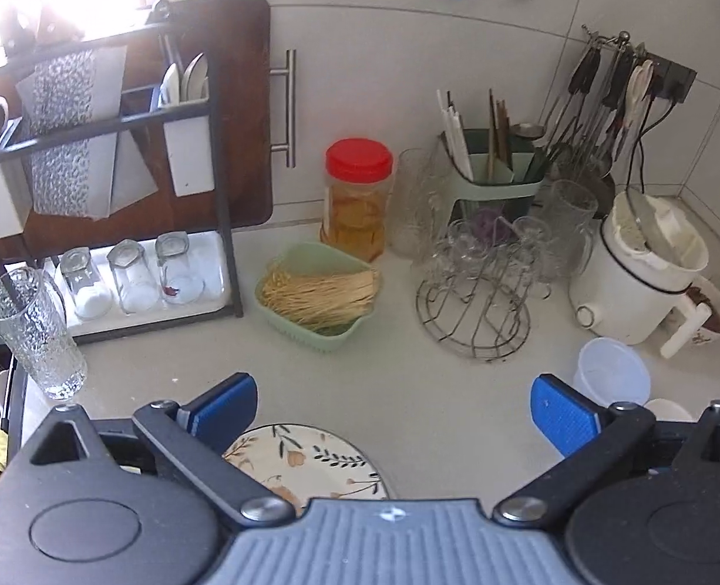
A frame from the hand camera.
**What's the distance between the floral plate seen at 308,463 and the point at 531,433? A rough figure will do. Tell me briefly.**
Around 27 centimetres.

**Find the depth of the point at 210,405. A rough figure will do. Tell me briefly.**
I'd say 11 centimetres.

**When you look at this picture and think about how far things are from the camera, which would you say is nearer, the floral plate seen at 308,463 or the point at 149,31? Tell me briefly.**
The point at 149,31, I think.

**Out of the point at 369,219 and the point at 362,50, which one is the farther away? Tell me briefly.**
That would be the point at 369,219.

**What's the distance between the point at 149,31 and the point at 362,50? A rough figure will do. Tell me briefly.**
Roughly 30 centimetres in a straight line.

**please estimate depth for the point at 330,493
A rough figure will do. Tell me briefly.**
I'd estimate 39 centimetres.

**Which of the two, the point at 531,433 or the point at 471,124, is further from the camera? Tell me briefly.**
The point at 471,124, it's more distant.

